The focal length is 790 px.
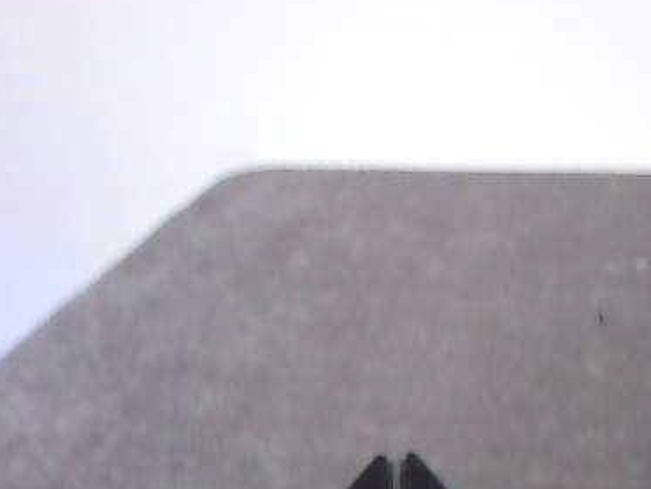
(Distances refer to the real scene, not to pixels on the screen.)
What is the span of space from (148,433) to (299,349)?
103 mm

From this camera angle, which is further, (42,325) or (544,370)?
(42,325)

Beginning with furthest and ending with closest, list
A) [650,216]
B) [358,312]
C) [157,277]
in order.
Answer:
[650,216] → [157,277] → [358,312]

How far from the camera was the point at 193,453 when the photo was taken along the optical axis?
0.391 m

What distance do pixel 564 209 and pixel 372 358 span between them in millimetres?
278

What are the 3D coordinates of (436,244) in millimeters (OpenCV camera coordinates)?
(84, 0, 605)

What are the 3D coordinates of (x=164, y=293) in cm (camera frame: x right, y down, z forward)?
(-11.0, 3.4, 56.0)

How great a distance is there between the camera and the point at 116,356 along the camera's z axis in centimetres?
48.5

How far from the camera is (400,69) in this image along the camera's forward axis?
29.36 inches

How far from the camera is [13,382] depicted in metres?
0.468

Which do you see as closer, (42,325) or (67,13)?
(42,325)

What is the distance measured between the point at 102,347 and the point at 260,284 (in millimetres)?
117

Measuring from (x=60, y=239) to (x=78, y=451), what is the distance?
55.7 centimetres

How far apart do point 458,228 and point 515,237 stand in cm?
4.9

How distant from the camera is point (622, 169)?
0.728 meters

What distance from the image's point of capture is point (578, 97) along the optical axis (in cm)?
71.3

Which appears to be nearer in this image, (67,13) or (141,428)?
(141,428)

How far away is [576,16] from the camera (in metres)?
0.686

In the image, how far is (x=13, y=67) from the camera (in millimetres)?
849

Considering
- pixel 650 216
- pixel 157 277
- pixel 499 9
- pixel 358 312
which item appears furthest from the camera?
pixel 499 9

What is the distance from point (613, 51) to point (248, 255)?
0.366 metres

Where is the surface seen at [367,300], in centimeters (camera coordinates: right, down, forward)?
(2.8, 3.7, 52.6)

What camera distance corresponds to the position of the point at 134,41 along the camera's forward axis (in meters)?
0.804
